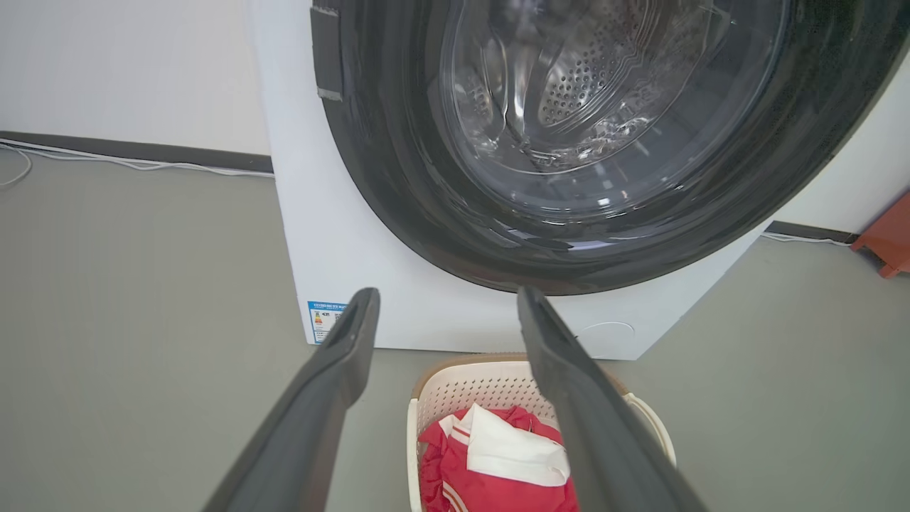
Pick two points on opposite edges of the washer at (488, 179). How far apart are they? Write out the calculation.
True span ≈ 53.9 cm
Endpoints: (276, 179), (810, 179)
Span in pixels = 810 - 276 = 534 px
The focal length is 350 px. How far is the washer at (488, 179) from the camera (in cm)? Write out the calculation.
Depth = focal length * true span / span in pixels = 350 * 53.9 / 534 = 35.3 cm
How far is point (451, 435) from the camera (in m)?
0.459
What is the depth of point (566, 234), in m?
0.400
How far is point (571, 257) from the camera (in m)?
0.410
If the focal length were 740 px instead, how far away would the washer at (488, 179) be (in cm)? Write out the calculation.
Depth = focal length * true span / span in pixels = 740 * 53.9 / 534 = 74.7 cm
